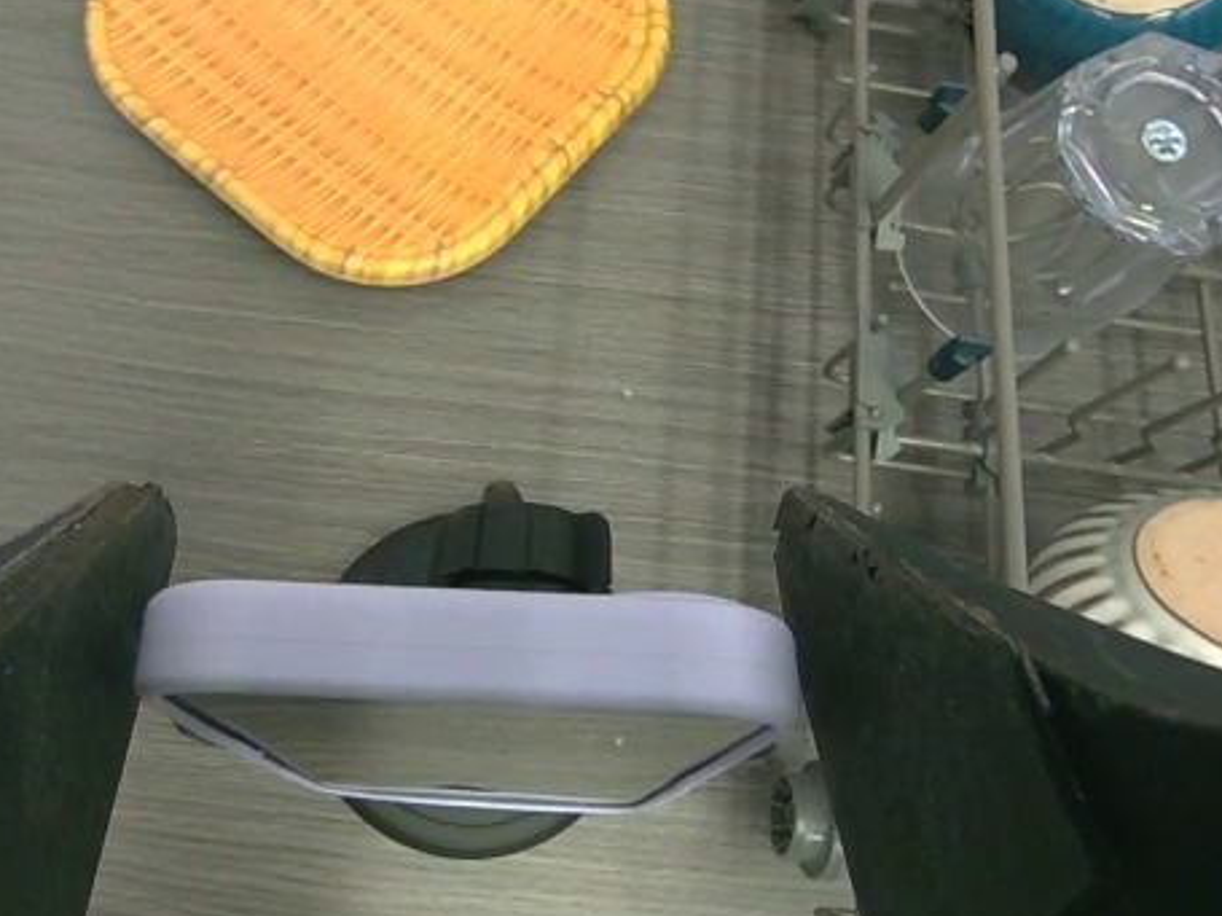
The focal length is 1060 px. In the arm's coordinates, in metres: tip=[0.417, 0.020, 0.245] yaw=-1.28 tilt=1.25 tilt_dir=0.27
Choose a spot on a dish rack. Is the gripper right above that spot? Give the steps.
Dish rack: pixel (1132, 428)
Where the gripper would land: (435, 673)
Error right in the image ≈ 0.266 m
Error up in the image ≈ 0.090 m
Image right, in the arm's axes = (cos(yaw), sin(yaw)) = (cos(-1.28), sin(-1.28)) = (0.287, -0.958)
Image up, in the arm's axes = (-sin(yaw), cos(yaw)) = (0.958, 0.287)
Move = error right × image right + error up × image up = 0.266 × (0.287, -0.958) + 0.090 × (0.958, 0.287) = (0.163, -0.229) m
Target = tip + move = (0.417, 0.020) + (0.163, -0.229) = (0.580, -0.209) m
Distance to move = √(0.163² + (-0.229)²) = 0.281 m
Lined up (within 0.02 m)? 0.281 ≥ 0.02, so no
